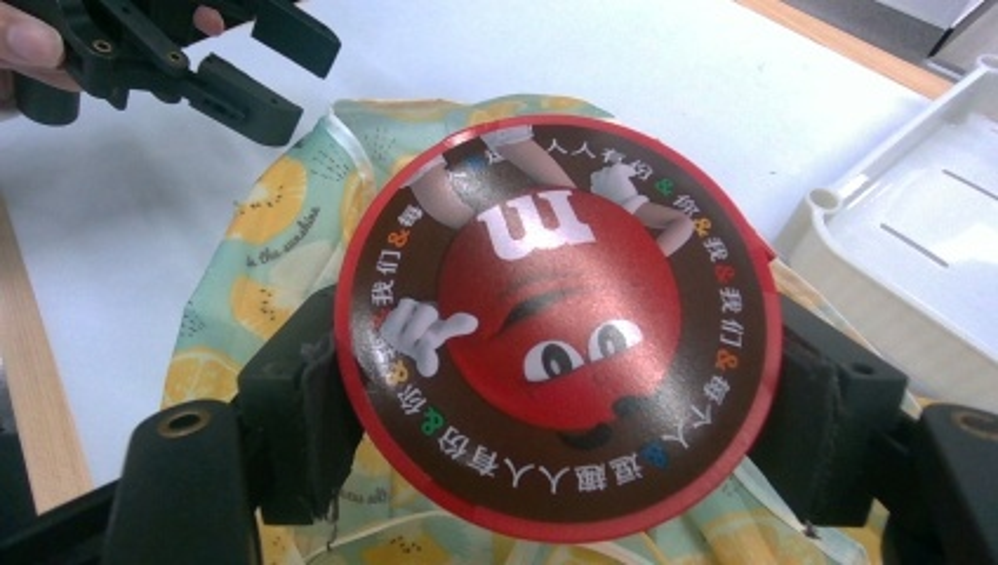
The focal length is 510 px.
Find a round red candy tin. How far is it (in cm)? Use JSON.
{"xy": [559, 311], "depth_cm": 7.6}
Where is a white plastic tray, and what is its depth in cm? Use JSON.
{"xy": [888, 238], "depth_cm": 27.0}
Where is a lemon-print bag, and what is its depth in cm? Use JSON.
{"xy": [278, 255], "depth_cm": 19.8}
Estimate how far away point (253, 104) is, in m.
0.209
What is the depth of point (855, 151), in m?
0.309
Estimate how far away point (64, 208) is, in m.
0.299
